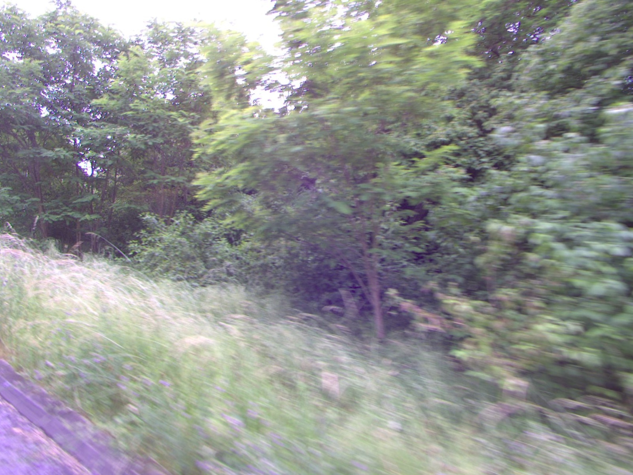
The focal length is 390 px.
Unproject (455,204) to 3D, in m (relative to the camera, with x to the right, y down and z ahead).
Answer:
(1.54, -0.35, 4.38)

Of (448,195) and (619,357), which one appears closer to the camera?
(619,357)

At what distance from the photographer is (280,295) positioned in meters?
6.02

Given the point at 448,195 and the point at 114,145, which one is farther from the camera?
the point at 114,145

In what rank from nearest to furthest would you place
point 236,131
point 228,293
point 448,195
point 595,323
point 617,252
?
point 595,323, point 617,252, point 236,131, point 448,195, point 228,293

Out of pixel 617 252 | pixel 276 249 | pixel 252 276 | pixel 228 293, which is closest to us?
pixel 617 252

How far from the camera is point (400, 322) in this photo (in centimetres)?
578

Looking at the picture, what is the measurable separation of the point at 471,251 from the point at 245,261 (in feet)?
15.1

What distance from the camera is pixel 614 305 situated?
2.91 meters

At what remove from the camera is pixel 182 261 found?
7.12 metres

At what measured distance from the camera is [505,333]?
3048 millimetres

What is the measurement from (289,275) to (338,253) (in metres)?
2.36

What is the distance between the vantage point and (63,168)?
10.1 m

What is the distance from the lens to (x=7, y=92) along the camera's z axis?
7853 mm

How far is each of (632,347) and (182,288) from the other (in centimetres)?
518

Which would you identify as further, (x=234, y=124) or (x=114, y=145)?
(x=114, y=145)

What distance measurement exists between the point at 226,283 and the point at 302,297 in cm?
142

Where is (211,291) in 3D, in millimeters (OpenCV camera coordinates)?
(-1548, 771, 5678)

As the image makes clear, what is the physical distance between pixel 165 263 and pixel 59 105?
4.76 meters

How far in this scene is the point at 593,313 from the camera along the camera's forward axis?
270 cm

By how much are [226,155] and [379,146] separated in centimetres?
207

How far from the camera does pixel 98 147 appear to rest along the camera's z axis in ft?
26.3

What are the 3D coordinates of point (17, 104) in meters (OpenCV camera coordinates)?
(-5.66, -2.42, 7.38)
